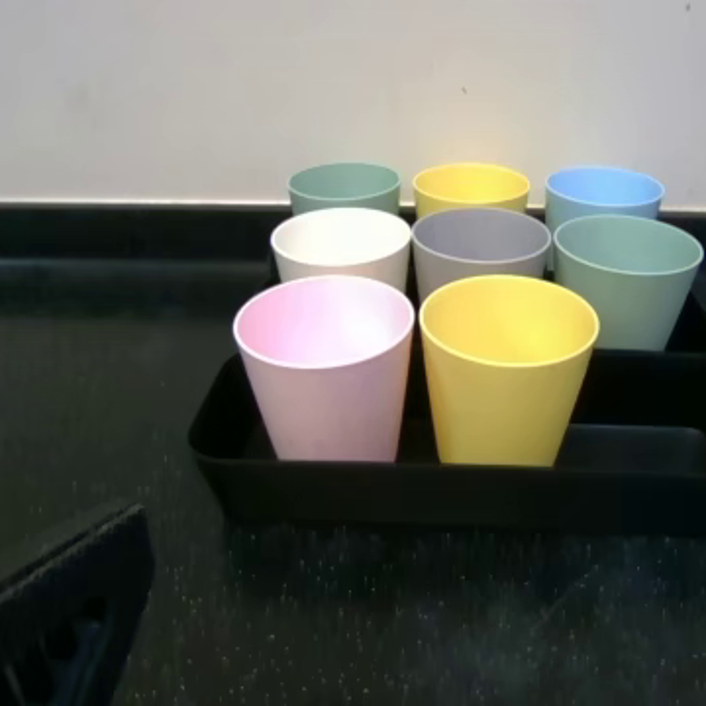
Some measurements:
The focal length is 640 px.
Which 3D move takes the mint cup seen at 622,248 to the black tray seen at 654,401, stated as camera left/right, up/down and forward/back distances?
A) 0.0 in to the right; 3.6 in down; 2.0 in back
B) 0.0 in to the right; 3.6 in up; 2.0 in back
Answer: A
Which side of the yellow cup seen at 508,326 is the mint cup seen at 622,248 on in the image, left or right?
A) left
B) right
Answer: B
To get the pink cup seen at 322,330 over to the yellow cup seen at 508,326, would it have to go right or left in the image?
A) right
B) left
Answer: A
Getting the grey cup seen at 475,242 to the pink cup seen at 322,330 means moving it which way on screen, right or left?
A) left
B) right
Answer: A
From what you can see, is the pink cup seen at 322,330 too wide to fit between fingers opened to 1.3 in?
A) Yes
B) No
Answer: A
Which vertical direction in the frame gets the grey cup seen at 475,242 over to the black tray seen at 654,401?
A) up
B) down
Answer: B
Would a 6 in gap between the fingers be too small for the yellow cup seen at 508,326?
A) Yes
B) No
Answer: B
